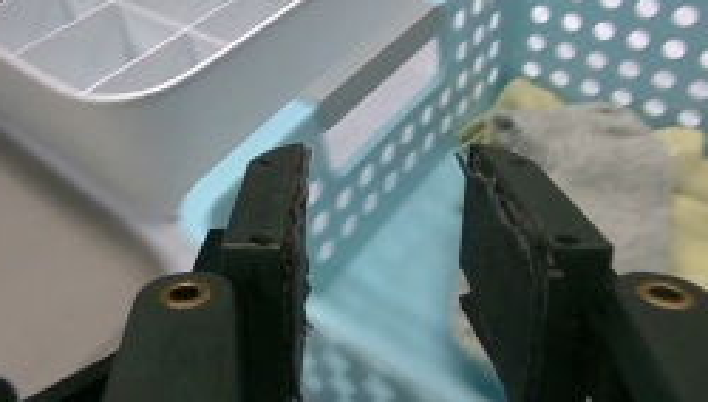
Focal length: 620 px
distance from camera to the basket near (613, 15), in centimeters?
Looking through the camera, the basket near (613, 15) is about 26.7 centimeters away.
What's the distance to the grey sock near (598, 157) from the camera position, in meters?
In this image, the depth of the grey sock near (598, 157) is roughly 0.250 meters.
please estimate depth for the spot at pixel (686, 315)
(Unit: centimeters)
The camera is separated from the spot at pixel (686, 315) by 6.7 centimeters.
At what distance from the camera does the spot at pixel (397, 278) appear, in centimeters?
Looking through the camera, the spot at pixel (397, 278) is about 25.4 centimeters away.
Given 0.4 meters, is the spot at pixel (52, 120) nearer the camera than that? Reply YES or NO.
YES
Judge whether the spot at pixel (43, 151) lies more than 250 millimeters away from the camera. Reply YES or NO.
YES
